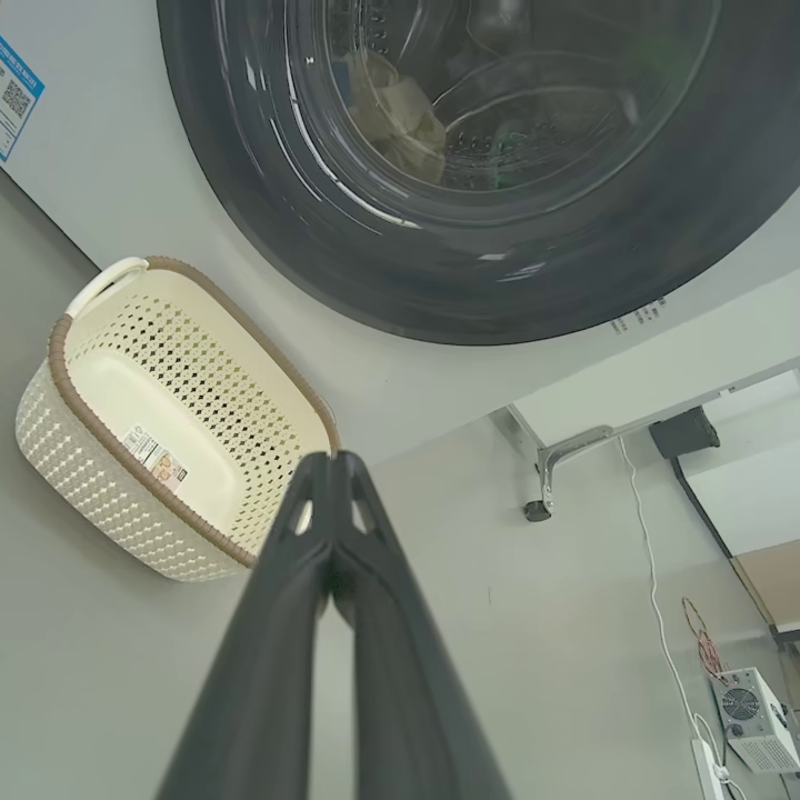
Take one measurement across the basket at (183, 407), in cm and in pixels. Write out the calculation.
Actual size: about 23.9 cm
Edge pixels: (88, 519), (254, 326)
Size in the image = sqrt((254 - 88)^2 + (519 - 326)^2) = 255 px
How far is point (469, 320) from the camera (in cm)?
44.7
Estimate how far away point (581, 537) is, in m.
1.493
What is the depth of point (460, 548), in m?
0.959
